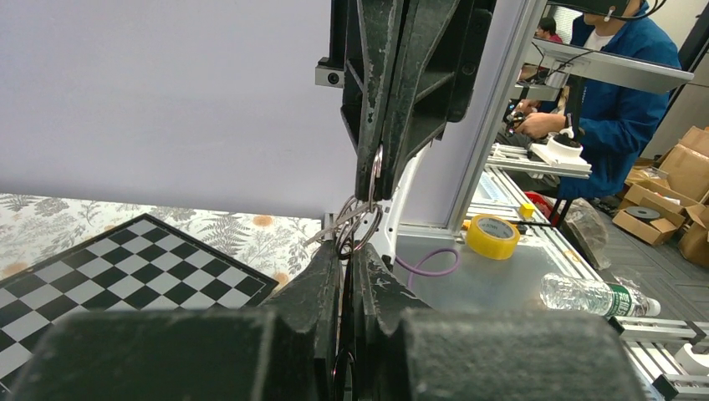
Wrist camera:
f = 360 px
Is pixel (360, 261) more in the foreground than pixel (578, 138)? Yep
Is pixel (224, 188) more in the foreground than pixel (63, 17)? Nope
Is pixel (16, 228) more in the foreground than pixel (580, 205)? Yep
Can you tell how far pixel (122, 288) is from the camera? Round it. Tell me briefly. Looks like 21 inches.
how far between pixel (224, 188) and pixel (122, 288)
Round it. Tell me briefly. Close to 11 inches.
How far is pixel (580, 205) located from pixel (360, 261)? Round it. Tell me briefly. It comes to 97 inches.
